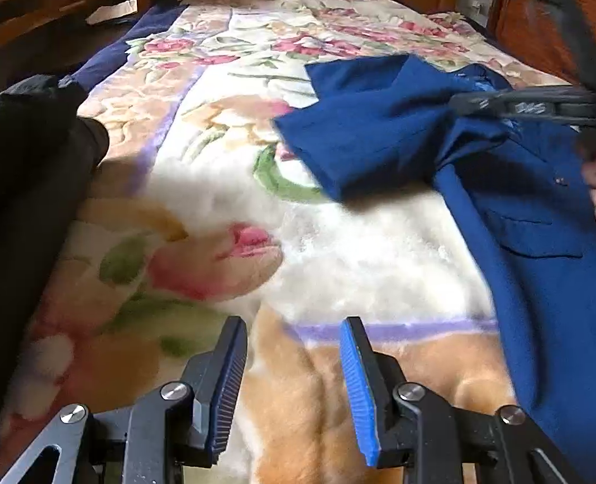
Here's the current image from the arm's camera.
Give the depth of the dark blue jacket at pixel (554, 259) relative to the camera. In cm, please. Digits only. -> 22.0
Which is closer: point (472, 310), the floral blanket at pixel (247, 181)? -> point (472, 310)
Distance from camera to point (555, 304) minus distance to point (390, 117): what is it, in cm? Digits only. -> -6.7
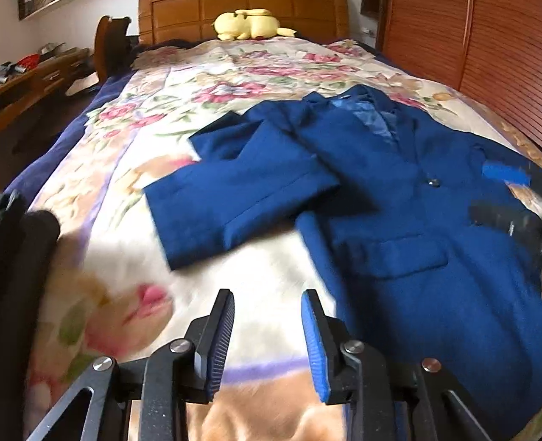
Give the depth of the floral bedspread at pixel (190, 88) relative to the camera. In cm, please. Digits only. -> 65.0
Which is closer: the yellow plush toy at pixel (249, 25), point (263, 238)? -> point (263, 238)
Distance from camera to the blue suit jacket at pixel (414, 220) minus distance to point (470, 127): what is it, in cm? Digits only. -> -29.5
